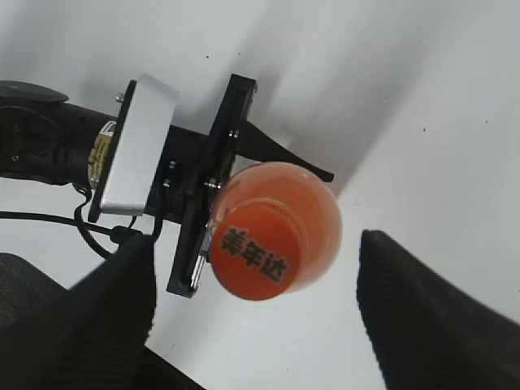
Where do I need to move, side to side and up and down, to be pointing at the cap at pixel (256, 253)? Tell me briefly. Just 1 millimetre left and 4 millimetres up.
So how far away from us is the cap at pixel (256, 253) in this picture? Tell me briefly. Depth: 119 millimetres.
